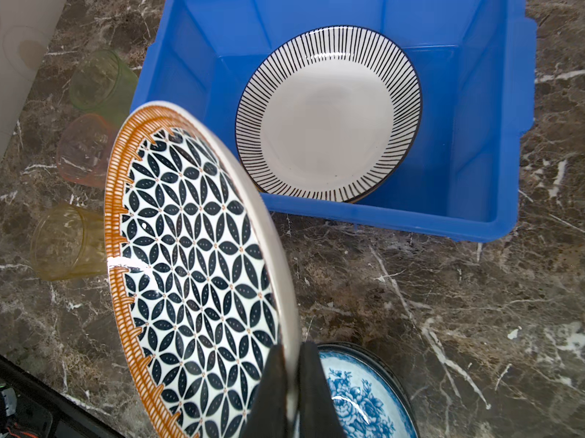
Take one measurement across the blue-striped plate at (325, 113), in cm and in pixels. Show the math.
Actual size ≈ 20.2 cm
Opposite edges: (239, 102), (419, 122)
Size in the image = √((419 - 239)² + (122 - 102)²) = 181 px
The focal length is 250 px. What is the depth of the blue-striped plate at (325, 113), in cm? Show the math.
Depth = focal length · actual size / size in the image = 250 · 20.2 / 181 = 27.9 cm
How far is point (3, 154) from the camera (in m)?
0.51
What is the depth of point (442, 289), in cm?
25.5
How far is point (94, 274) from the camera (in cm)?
30.3
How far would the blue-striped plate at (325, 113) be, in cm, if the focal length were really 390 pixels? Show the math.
Depth = focal length · actual size / size in the image = 390 · 20.2 / 181 = 43.5 cm
